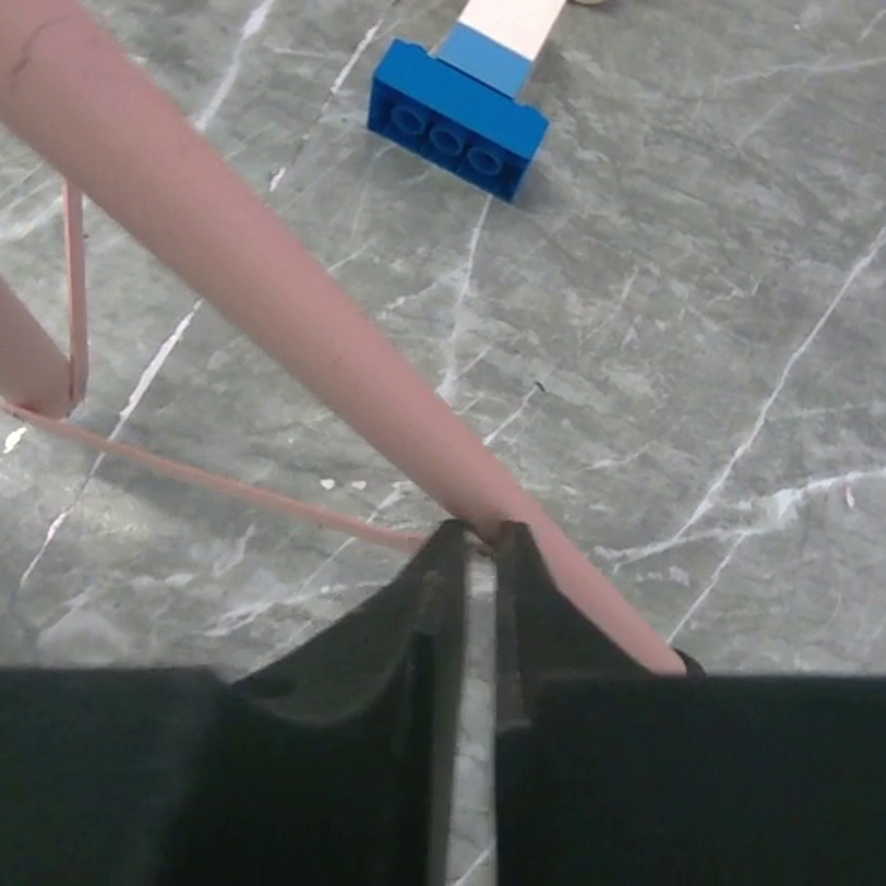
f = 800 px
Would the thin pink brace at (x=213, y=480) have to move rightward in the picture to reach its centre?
Yes
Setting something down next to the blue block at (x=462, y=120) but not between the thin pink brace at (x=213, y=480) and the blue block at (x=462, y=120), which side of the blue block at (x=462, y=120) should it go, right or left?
Right
